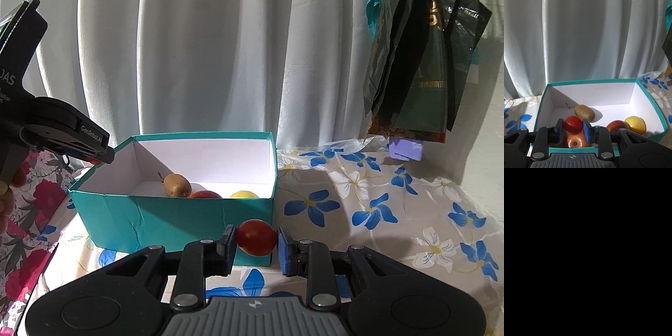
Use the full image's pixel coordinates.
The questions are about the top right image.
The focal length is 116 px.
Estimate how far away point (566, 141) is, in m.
0.260
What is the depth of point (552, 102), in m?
0.390
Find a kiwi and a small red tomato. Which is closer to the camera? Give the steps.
Kiwi: pixel (584, 112), depth ≈ 33.8 cm
Small red tomato: pixel (572, 125), depth ≈ 13.7 cm
Depths: 13.7 < 33.8
Closer to the camera: small red tomato
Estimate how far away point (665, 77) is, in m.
0.388
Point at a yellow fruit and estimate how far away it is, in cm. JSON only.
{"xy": [636, 125], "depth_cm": 26.3}
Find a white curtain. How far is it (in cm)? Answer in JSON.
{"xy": [556, 37], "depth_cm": 33.9}
